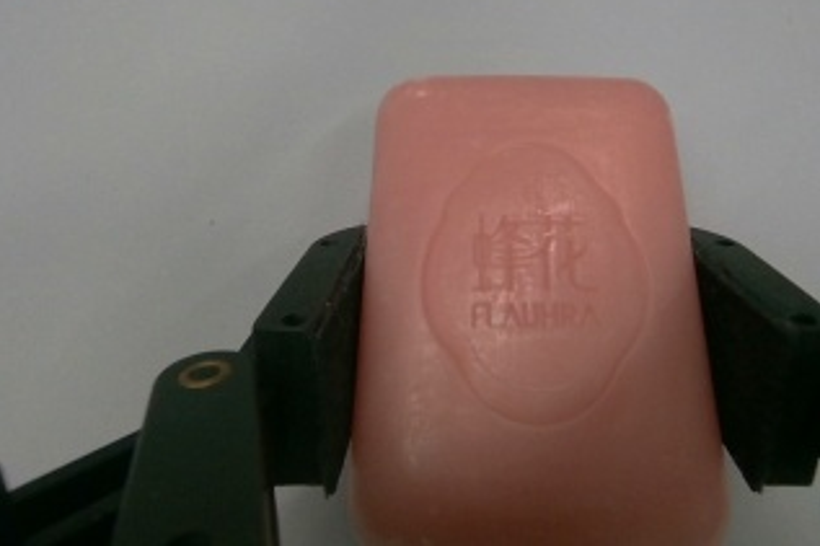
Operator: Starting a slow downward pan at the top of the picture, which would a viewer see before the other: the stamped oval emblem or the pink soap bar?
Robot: the stamped oval emblem
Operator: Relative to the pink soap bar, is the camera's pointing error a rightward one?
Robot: no
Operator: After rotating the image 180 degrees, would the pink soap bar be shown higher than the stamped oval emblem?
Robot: yes
